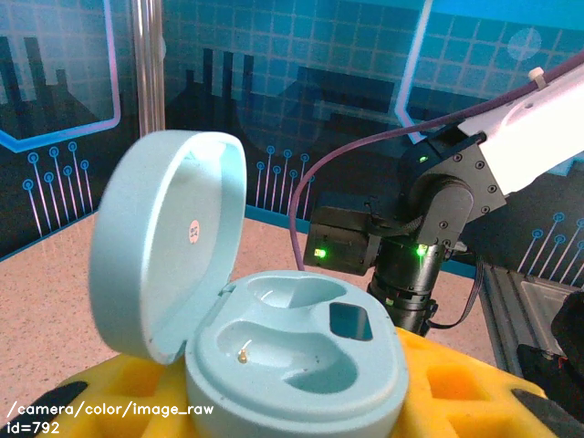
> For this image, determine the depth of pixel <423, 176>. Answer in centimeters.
26.6 cm
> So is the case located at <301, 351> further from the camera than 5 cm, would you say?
yes
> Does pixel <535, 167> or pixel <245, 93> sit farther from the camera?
pixel <245, 93>
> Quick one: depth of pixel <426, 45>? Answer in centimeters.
56.5 cm
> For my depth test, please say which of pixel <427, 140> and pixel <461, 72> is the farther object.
pixel <461, 72>
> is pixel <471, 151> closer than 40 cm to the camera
yes
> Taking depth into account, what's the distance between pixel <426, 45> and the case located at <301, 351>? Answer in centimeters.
62.1 cm
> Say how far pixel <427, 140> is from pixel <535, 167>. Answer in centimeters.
8.4 cm
